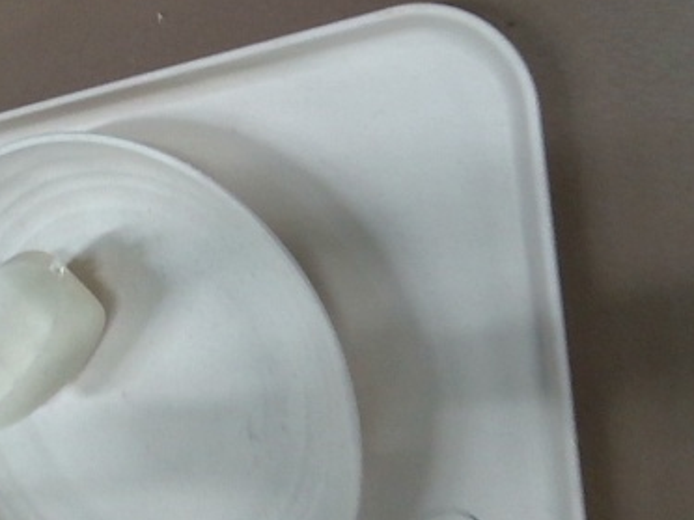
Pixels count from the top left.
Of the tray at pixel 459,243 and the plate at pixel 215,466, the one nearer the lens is the tray.
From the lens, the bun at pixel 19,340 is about 0.232 m away.
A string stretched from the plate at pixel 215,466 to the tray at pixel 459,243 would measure 0.122 m.
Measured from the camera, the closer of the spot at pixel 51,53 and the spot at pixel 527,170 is the spot at pixel 527,170.
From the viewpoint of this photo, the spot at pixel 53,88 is 0.259 m away.
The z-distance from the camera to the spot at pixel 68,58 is 0.255 m.
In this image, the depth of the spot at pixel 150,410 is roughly 0.267 m.
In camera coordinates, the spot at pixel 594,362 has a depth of 0.219 m.
